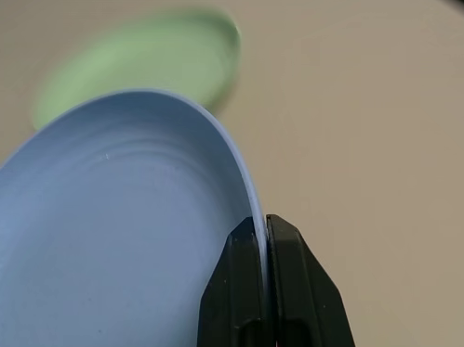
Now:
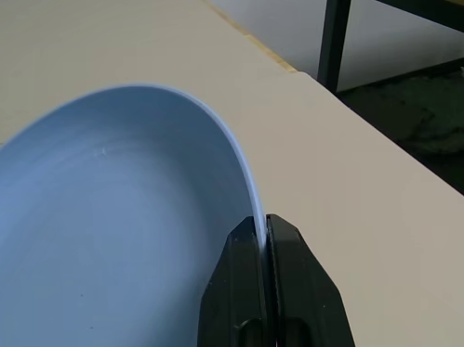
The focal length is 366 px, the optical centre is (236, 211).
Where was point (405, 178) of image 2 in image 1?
out of view
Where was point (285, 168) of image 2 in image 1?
out of view
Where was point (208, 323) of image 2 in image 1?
on the gripper
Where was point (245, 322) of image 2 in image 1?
on the gripper
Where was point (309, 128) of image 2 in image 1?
out of view
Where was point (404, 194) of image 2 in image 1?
out of view
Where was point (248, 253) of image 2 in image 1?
on the gripper
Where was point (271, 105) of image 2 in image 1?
out of view
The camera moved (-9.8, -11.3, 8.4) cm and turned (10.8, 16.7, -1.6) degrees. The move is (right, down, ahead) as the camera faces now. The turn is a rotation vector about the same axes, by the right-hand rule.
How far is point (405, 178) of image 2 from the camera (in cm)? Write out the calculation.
In image 1: out of view, so can't triangulate
Estimated depth ≈ 28.2 cm
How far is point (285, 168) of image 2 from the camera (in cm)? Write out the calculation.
In image 1: out of view, so can't triangulate
Estimated depth ≈ 29.0 cm
